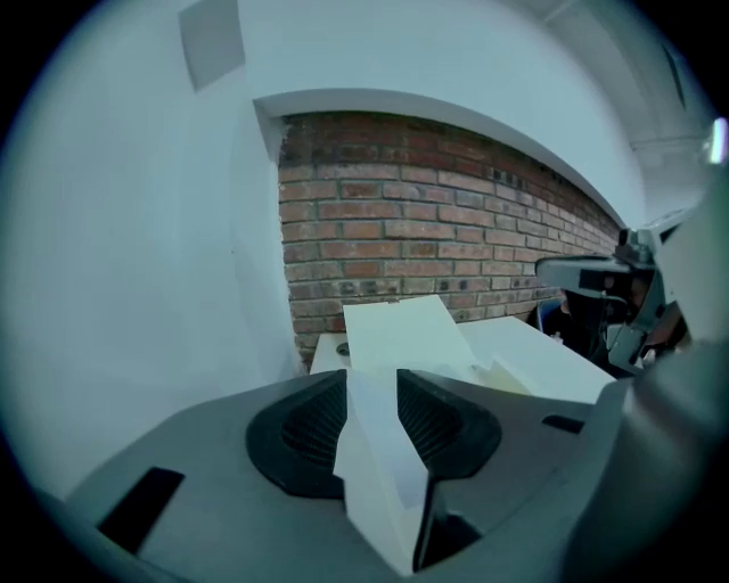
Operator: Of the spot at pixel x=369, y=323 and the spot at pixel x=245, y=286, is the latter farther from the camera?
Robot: No
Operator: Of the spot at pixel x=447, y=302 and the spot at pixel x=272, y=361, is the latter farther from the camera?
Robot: No
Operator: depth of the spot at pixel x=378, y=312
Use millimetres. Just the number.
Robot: 500
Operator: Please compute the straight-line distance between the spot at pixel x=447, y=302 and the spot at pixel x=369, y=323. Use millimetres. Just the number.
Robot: 300
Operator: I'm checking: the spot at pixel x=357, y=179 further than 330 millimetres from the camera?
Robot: Yes
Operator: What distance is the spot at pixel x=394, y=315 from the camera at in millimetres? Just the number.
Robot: 494
